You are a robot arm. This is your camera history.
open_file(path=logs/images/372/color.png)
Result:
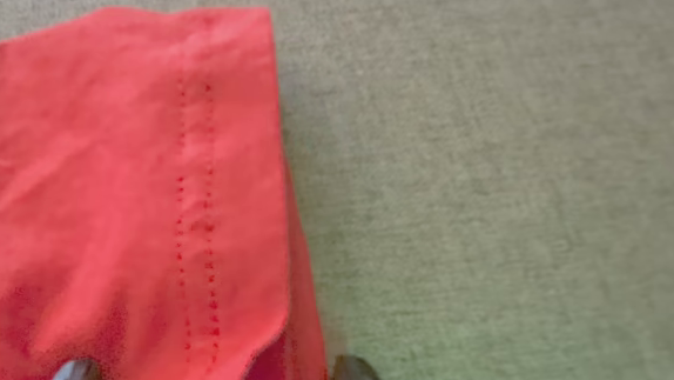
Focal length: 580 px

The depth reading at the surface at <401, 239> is 12.1 cm.
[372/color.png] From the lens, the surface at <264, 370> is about 9.7 cm away.
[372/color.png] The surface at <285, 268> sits 10.5 cm from the camera.
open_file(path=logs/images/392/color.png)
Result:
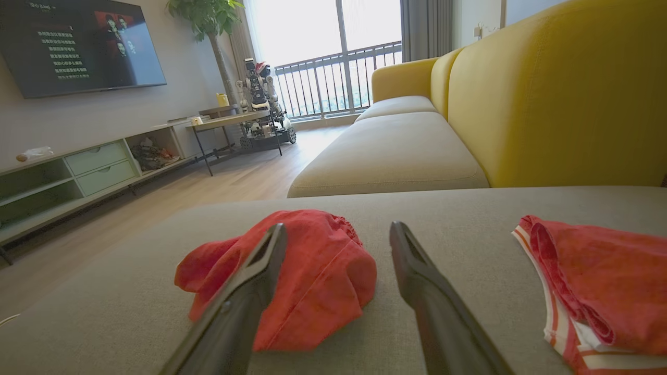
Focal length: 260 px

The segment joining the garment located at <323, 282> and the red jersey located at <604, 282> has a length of 22.7 cm.
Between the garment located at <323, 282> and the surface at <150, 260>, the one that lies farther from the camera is the surface at <150, 260>.
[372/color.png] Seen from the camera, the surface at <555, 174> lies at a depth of 13.2 cm.
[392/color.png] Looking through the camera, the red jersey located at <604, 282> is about 19.9 cm away.
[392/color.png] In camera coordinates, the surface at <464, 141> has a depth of 90.5 cm.
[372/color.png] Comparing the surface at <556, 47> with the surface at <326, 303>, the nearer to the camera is the surface at <326, 303>.
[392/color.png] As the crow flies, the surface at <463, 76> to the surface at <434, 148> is 38.7 cm.
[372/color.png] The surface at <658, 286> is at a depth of 12.2 cm.
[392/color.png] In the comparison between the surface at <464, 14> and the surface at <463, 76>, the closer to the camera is the surface at <463, 76>.
